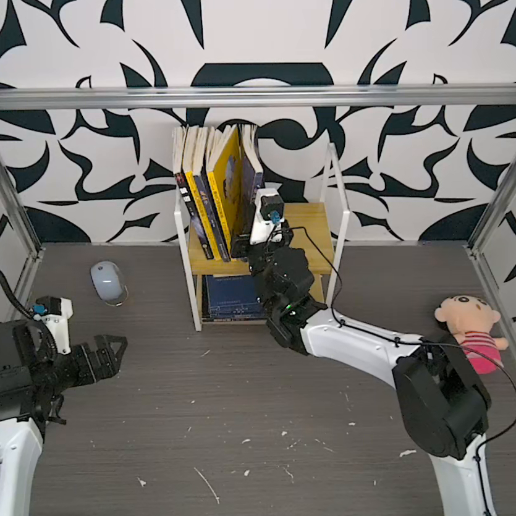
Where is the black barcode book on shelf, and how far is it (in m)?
(183, 181), 0.783 m
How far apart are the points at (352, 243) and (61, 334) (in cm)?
83.5
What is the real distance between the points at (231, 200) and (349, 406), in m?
0.48
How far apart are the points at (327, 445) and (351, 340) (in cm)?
34.9
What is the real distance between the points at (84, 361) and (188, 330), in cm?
37.4
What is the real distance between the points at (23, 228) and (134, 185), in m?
0.32
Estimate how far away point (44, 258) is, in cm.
122.7
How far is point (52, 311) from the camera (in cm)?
71.6
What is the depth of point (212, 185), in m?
0.79
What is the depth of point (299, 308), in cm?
74.6
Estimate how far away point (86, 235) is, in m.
1.27
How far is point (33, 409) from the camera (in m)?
0.57
